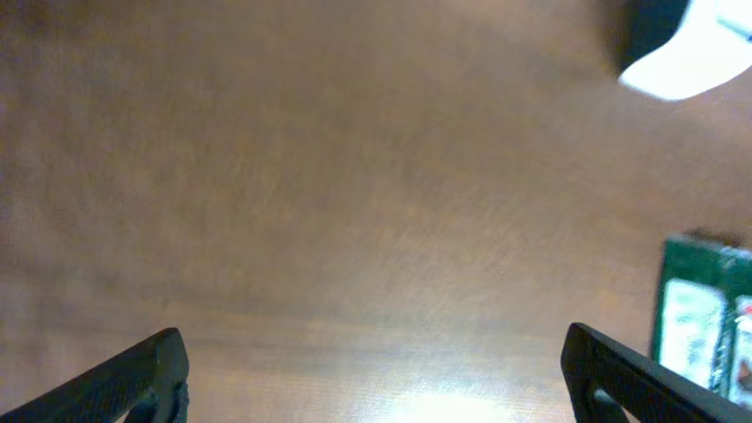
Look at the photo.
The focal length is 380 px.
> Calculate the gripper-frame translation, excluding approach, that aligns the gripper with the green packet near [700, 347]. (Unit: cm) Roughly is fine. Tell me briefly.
The move is 30 centimetres right and 19 centimetres down.
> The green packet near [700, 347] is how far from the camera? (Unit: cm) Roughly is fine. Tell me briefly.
35 centimetres from the camera.
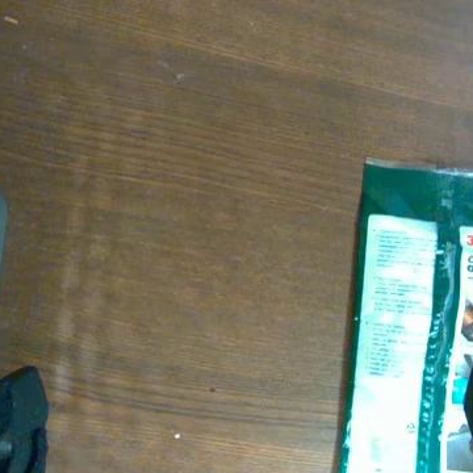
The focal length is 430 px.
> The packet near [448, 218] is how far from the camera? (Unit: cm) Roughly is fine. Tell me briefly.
33 centimetres from the camera.
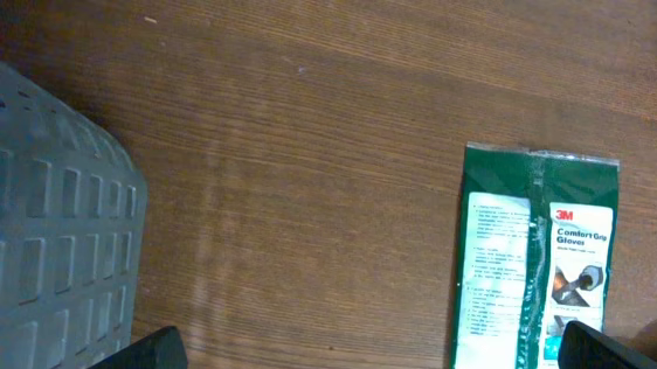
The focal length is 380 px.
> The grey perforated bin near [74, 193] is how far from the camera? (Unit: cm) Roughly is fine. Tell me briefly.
20 centimetres from the camera.
